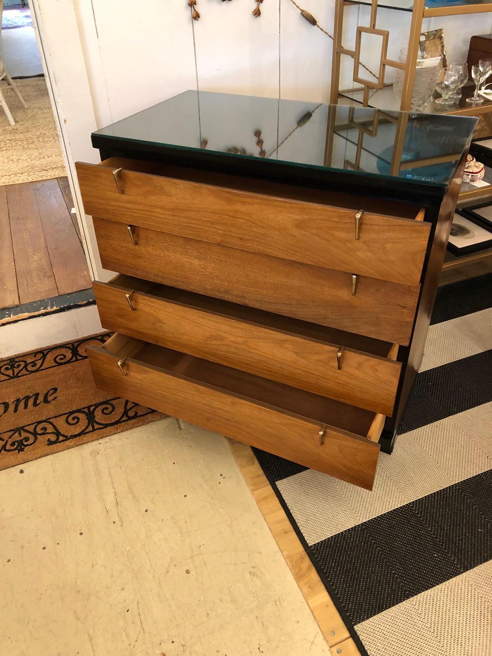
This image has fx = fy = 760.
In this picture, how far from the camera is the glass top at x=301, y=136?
1.77 meters
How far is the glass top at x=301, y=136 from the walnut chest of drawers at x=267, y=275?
0.34 meters
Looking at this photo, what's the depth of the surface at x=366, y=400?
1.70 meters
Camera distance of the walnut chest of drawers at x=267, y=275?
1.71 meters
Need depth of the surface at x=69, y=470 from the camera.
1.95 meters
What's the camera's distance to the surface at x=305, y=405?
1.90 meters
